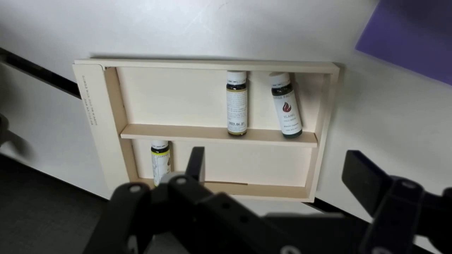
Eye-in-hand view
the yellowish-banded bottle at (x=237, y=109) actual length - 7.8 centimeters
the yellowish-banded bottle at (x=237, y=109) - width - 2.4 centimeters
Distance (the yellowish-banded bottle at (x=237, y=109), the green-bottomed bottle at (x=287, y=109)) - 5.7 centimeters
